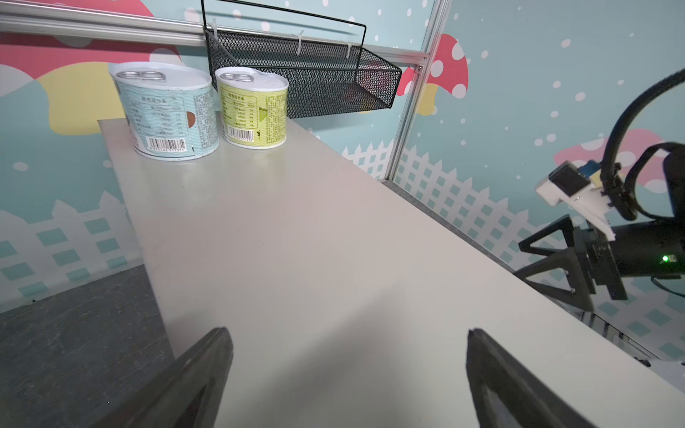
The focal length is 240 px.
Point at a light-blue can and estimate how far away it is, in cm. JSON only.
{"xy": [165, 92], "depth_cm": 19.6}
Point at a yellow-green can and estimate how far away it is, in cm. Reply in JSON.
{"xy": [253, 92], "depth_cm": 23.9}
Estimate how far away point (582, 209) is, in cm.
28.4
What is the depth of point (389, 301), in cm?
15.3
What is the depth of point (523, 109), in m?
0.65
